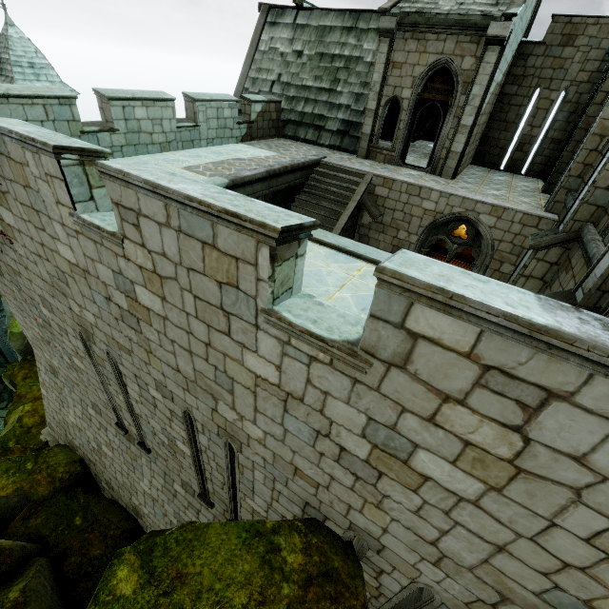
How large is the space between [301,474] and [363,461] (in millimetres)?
1287

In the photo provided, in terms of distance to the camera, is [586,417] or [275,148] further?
[275,148]

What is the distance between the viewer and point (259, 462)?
15.3 feet

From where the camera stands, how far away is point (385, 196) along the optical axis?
474 inches

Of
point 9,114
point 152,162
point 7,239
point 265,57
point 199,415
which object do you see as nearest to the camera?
point 199,415

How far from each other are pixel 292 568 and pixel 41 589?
8877 mm

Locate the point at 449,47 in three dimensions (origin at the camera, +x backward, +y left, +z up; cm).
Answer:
(-1072, -511, 906)

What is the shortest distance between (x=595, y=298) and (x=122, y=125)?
12.3 m

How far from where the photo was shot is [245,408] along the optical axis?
160 inches

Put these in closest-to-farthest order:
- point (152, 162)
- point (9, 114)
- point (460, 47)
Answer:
point (9, 114) → point (152, 162) → point (460, 47)

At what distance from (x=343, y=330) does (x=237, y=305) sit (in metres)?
1.11

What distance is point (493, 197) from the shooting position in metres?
10.9

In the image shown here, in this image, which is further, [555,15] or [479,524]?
[555,15]

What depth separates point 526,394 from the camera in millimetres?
1929

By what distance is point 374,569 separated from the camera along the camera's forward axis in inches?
169

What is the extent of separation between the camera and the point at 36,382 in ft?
52.9

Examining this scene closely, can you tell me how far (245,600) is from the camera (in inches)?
120

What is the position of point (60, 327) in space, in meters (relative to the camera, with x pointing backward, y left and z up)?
(-7.18, 5.76, -0.55)

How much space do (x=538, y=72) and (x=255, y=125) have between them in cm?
1248

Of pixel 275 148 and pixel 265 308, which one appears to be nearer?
pixel 265 308

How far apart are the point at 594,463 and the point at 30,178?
6.69 metres

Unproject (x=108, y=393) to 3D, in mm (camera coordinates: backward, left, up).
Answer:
(-7797, 5031, -2278)

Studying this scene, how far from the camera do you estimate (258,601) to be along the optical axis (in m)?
3.09
